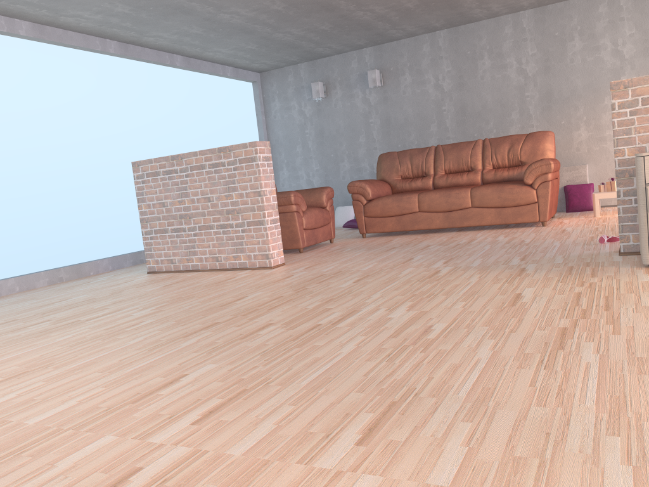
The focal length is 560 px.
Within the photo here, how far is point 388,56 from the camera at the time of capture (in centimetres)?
770

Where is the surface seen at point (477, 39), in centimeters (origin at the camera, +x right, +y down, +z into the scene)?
(195, -259, 714)

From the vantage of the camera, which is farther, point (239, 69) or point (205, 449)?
point (239, 69)

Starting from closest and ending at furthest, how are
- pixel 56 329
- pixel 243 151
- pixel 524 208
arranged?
1. pixel 56 329
2. pixel 243 151
3. pixel 524 208

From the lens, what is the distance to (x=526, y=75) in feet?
22.8

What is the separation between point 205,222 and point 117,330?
206 cm

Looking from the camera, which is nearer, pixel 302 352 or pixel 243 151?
pixel 302 352

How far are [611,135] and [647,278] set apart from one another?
4.48 metres

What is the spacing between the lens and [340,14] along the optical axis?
6147mm

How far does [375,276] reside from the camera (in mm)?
3720

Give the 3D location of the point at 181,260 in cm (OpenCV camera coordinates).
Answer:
(-130, 15, 512)

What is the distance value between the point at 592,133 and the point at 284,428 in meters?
6.41

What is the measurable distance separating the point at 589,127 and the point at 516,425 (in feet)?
20.5

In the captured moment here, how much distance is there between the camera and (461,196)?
18.9 feet

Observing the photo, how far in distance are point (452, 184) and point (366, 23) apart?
2.17 meters

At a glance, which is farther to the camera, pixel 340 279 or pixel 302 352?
pixel 340 279

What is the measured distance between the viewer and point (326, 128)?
27.2 ft

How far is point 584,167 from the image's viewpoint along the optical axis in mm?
6632

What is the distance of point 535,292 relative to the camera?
109 inches

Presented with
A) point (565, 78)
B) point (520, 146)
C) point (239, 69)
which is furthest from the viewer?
point (239, 69)

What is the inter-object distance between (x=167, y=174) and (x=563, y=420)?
432cm

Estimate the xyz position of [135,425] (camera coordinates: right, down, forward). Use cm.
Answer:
(-55, 53, 164)

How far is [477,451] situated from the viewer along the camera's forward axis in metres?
1.27
